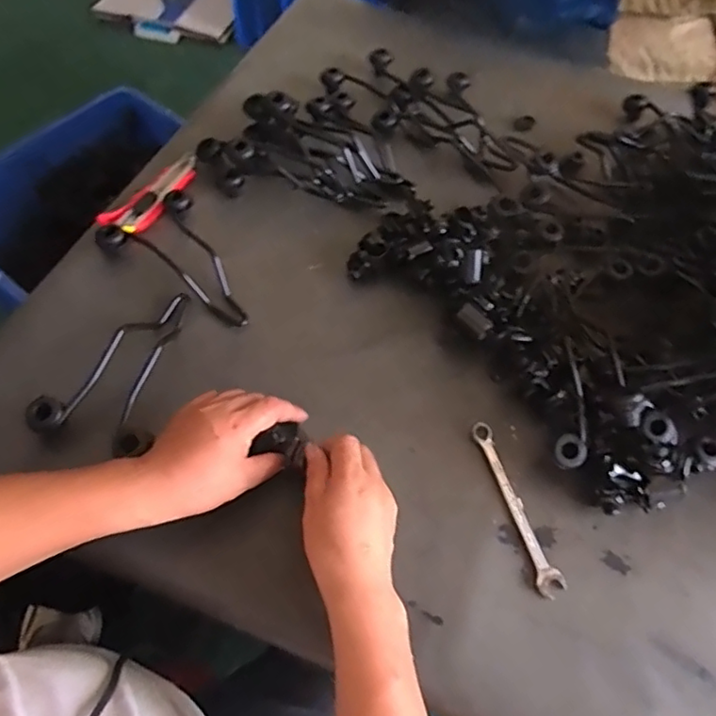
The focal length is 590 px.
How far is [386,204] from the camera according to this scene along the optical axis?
731mm

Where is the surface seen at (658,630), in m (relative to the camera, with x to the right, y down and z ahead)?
(0.257, 0.234, 0.506)

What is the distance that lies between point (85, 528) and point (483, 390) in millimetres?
394

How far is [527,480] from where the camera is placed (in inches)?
22.64

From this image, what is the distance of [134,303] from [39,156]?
1032mm

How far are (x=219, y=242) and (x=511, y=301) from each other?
0.347m

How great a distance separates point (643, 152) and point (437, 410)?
504 mm

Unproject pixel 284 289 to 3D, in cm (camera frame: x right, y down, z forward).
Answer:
(-8.4, -7.9, 67.9)

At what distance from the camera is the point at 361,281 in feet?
2.246

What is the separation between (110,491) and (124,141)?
130.4 centimetres

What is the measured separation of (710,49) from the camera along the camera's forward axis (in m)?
1.679

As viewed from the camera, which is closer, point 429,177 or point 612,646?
point 612,646

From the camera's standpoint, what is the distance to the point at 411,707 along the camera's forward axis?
1.319ft

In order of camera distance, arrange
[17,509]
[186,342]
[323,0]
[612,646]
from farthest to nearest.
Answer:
[323,0]
[186,342]
[612,646]
[17,509]

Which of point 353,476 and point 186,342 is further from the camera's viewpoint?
point 186,342

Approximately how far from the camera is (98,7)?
2071 millimetres

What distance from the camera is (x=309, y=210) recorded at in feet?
2.430

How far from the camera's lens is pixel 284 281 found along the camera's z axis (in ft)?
2.246

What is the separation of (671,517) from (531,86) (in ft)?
2.145

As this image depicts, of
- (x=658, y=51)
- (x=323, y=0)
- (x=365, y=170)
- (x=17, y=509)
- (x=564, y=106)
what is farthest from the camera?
(x=658, y=51)

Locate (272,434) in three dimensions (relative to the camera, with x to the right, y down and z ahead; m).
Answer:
(-0.081, 0.073, 0.560)

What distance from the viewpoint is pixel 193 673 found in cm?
102.8

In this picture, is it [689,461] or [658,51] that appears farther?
[658,51]
